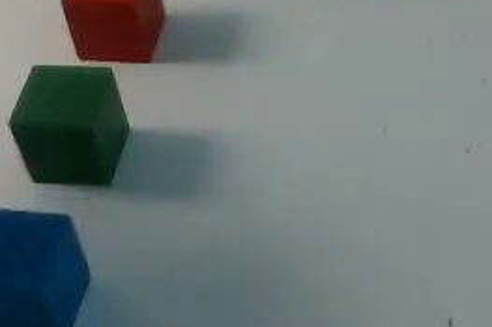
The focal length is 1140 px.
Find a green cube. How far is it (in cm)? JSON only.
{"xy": [70, 127], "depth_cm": 62.6}
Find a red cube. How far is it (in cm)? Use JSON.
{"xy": [111, 0], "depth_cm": 69.4}
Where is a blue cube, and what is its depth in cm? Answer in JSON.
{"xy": [19, 281], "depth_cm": 55.5}
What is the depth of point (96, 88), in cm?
64.2
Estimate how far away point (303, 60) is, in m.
0.706
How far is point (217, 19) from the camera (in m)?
0.744
